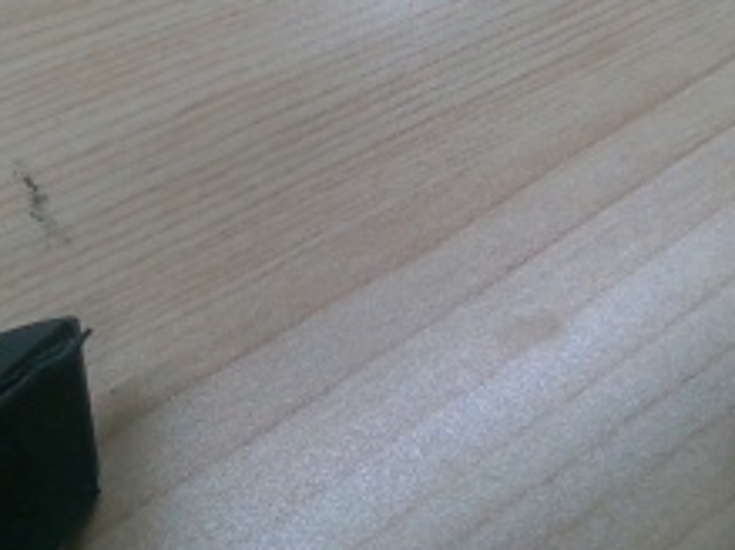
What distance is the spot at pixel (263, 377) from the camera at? 102 mm
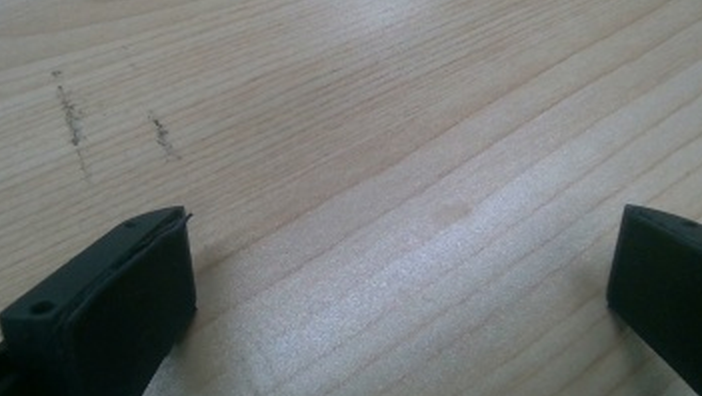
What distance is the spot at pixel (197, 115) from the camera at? 120 mm
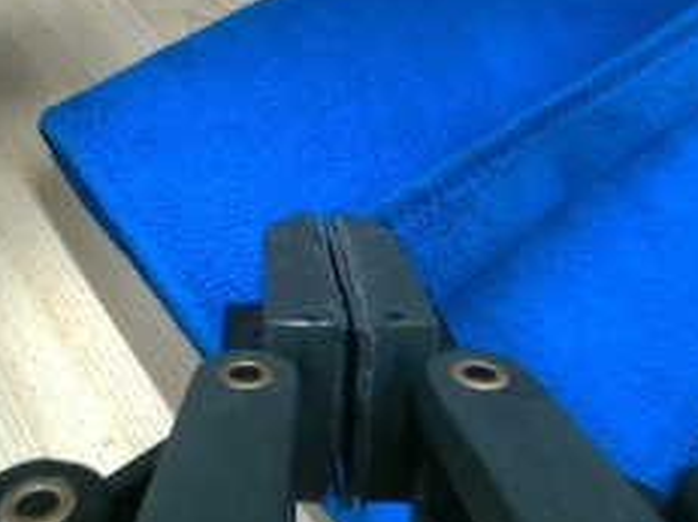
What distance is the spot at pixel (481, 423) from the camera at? 65 mm
